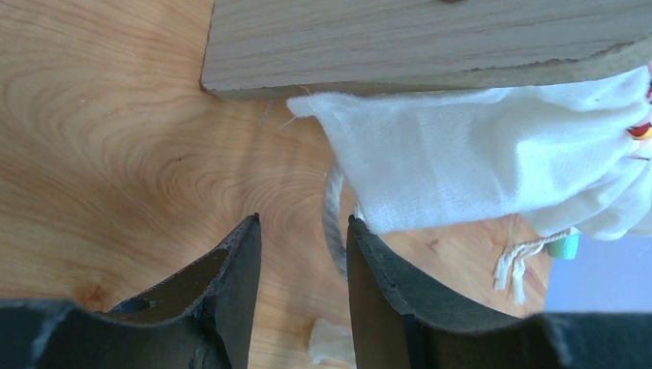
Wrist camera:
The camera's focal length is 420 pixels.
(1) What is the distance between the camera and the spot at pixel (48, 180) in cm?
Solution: 11.9 cm
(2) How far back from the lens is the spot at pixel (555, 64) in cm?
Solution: 8.5 cm
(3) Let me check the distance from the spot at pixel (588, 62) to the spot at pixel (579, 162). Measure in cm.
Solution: 5.8 cm
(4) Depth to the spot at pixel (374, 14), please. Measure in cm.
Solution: 11.1 cm
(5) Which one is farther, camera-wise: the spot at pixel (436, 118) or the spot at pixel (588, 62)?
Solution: the spot at pixel (436, 118)
